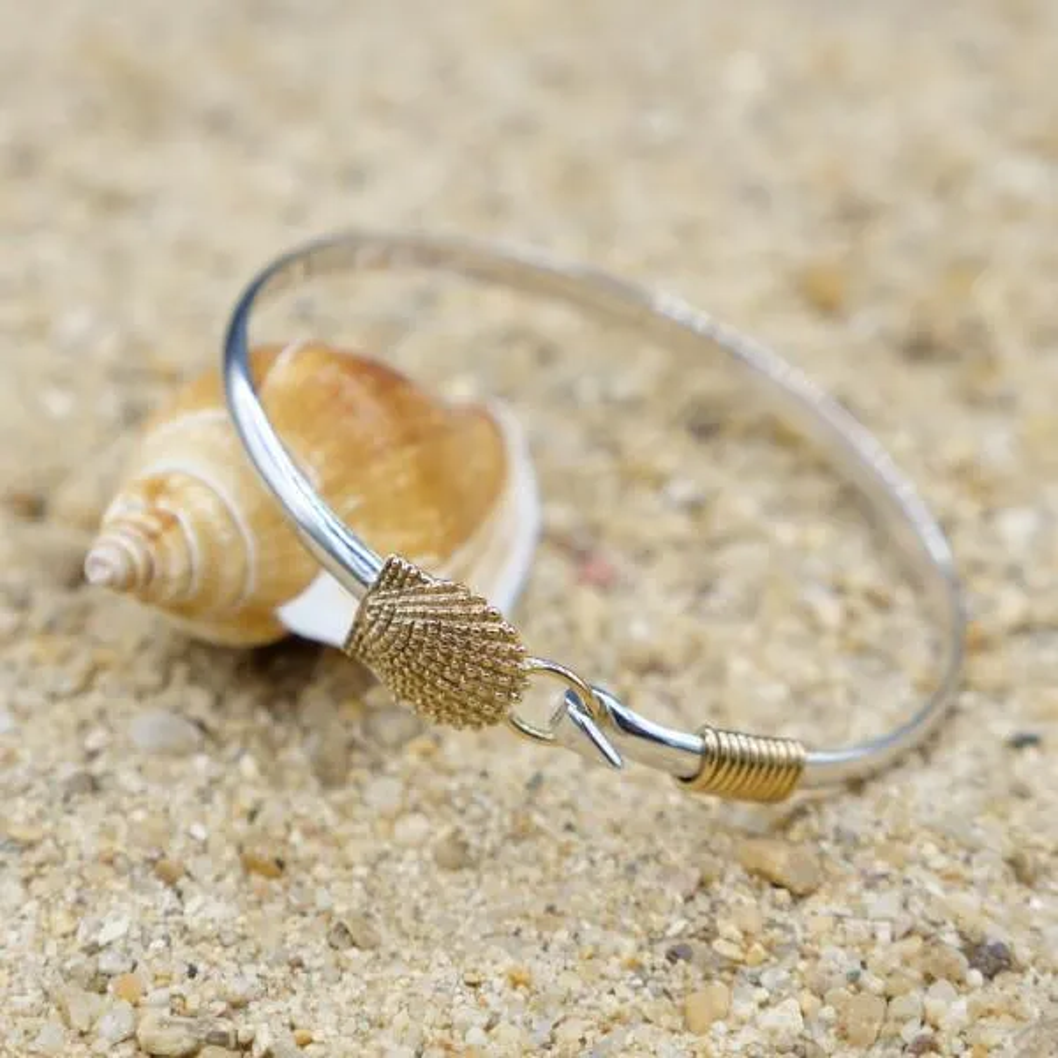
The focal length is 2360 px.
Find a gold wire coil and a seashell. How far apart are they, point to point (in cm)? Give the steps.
Gold wire coil: pixel (748, 766), depth ≈ 18.5 cm
Seashell: pixel (353, 466), depth ≈ 19.2 cm
Offset in the image plane ≈ 3.9 cm
Depth offset = 19.2 - 18.5 = 0.7 cm
Total distance = √(offset in the image plane² + depth offset²) = √(3.9² + 0.7²) = 4.0 cm
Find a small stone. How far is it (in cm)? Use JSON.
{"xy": [782, 864], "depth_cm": 18.6}
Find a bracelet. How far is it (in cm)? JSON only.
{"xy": [484, 644], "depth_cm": 17.8}
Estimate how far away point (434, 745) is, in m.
0.195
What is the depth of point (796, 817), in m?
0.193
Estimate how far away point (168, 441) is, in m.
0.193
